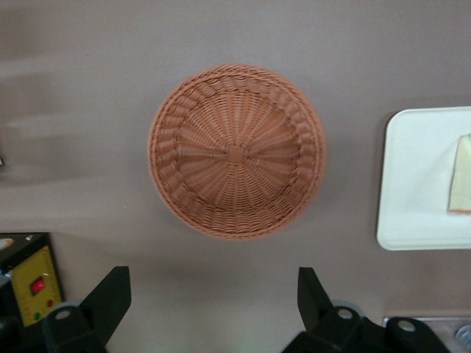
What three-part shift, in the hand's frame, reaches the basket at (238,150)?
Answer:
right: 15 millimetres, up: 47 millimetres, forward: 356 millimetres
